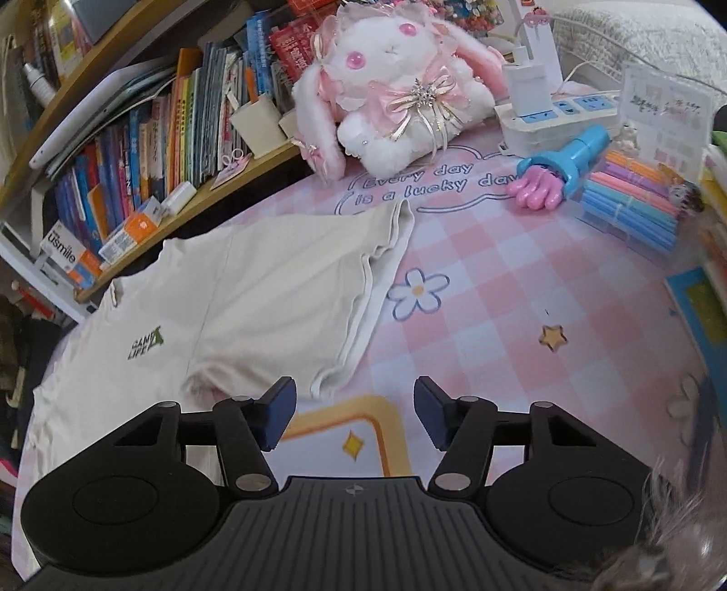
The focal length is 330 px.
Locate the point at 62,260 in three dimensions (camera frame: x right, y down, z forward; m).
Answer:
(-0.546, -0.081, 0.465)

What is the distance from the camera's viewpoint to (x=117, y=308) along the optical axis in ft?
1.484

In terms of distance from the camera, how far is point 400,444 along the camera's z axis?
0.555 ft

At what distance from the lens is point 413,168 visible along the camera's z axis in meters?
0.316

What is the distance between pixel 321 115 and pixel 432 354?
0.810 ft

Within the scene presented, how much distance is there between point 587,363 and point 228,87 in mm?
504

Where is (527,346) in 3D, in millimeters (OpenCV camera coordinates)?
(97, 24, 168)

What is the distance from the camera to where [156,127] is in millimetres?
416

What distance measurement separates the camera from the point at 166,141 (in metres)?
0.427

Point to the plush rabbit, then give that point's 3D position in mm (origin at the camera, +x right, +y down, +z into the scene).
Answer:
(400, 91), at (44, -191, 263)

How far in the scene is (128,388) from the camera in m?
0.318

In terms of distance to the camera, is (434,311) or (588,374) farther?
(434,311)

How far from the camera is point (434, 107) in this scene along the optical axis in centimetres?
26.8

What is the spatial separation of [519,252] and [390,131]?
0.163 meters

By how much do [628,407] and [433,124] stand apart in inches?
10.66

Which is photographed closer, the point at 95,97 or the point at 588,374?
the point at 588,374

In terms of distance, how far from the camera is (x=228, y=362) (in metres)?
0.258

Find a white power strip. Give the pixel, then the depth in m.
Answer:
(555,118), 0.220 m

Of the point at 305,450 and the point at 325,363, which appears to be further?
the point at 325,363
